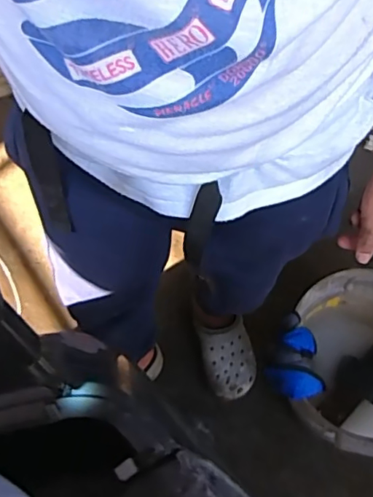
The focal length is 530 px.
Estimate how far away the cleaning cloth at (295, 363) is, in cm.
96.7
